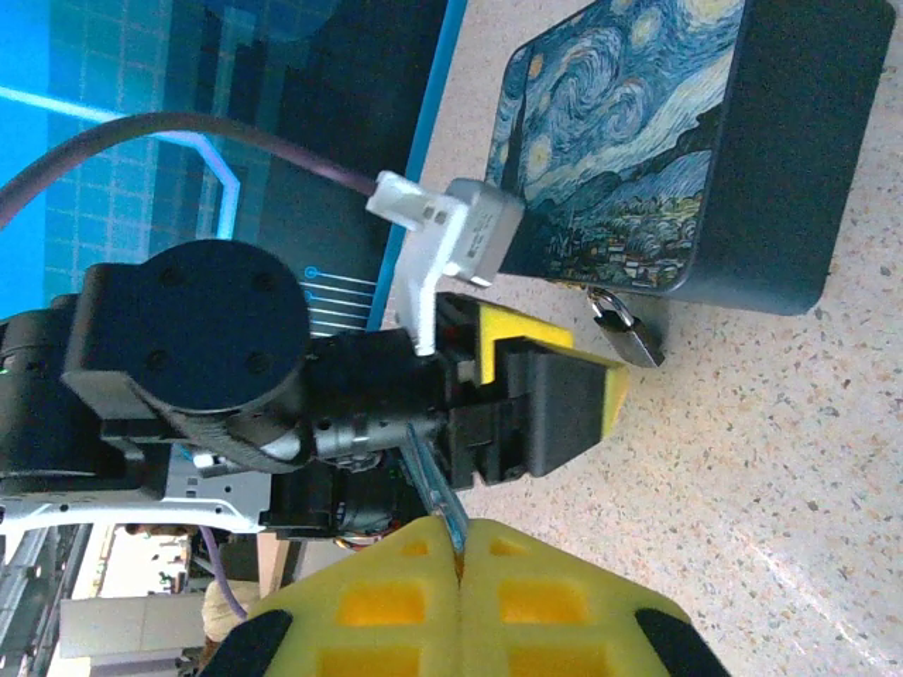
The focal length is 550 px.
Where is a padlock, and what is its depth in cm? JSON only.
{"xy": [625, 327], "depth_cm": 28.1}
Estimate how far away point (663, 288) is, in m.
0.19
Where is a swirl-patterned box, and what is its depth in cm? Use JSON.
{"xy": [635, 127], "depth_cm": 21.3}
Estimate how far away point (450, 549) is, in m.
0.08
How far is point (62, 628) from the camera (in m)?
4.98
